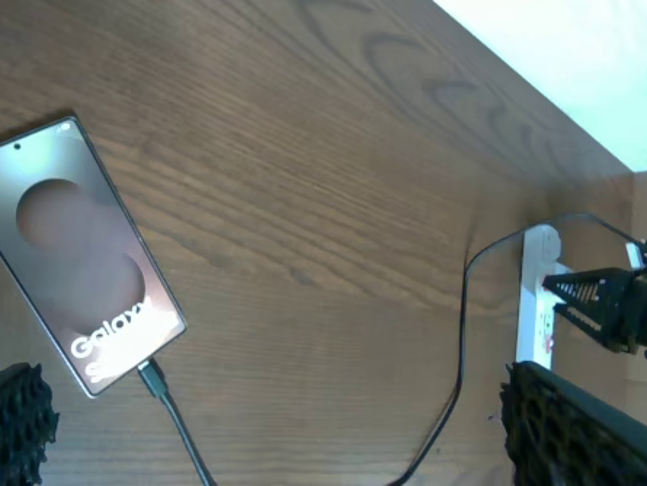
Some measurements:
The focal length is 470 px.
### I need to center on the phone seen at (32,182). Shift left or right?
left

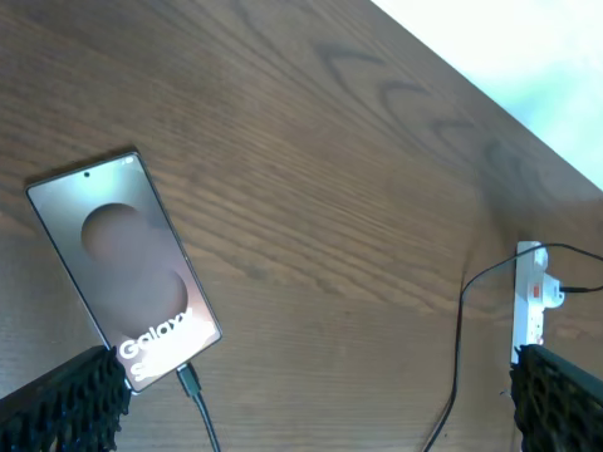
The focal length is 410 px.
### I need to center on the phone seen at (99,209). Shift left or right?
left

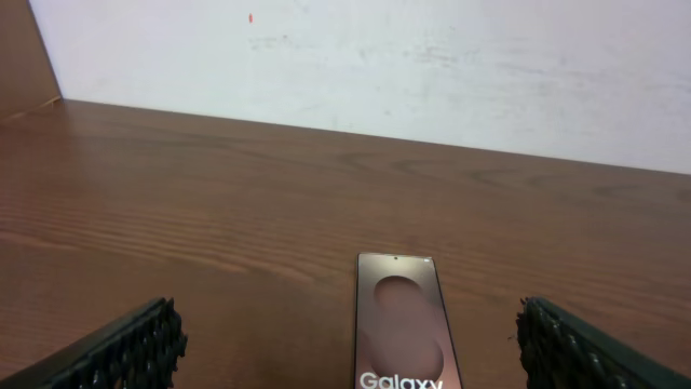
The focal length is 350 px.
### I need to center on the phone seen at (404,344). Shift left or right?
right

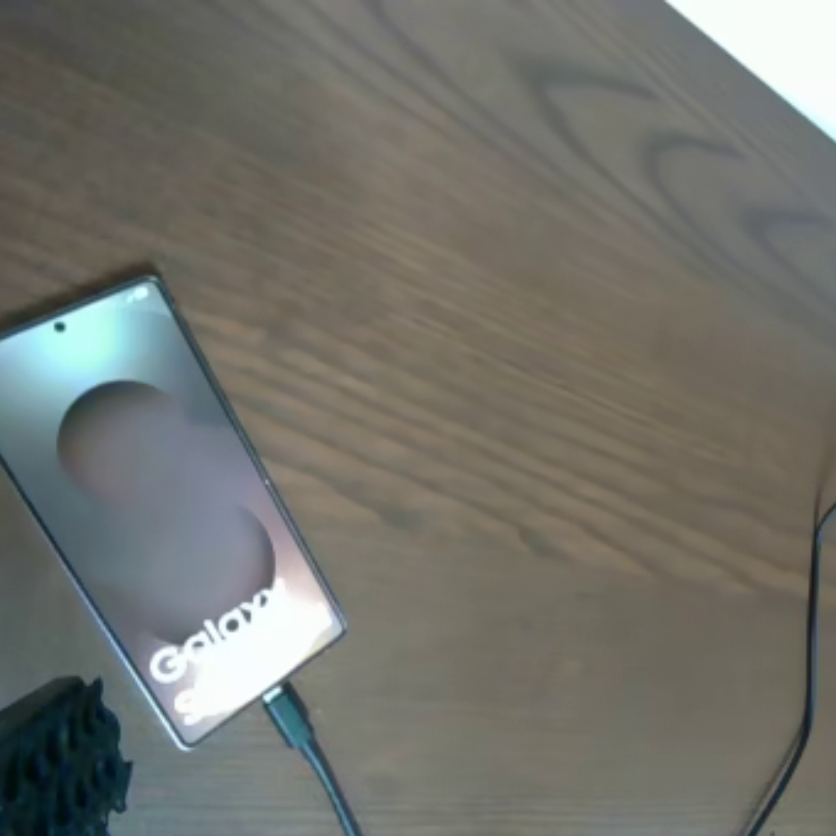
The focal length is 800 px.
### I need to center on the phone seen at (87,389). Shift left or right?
left

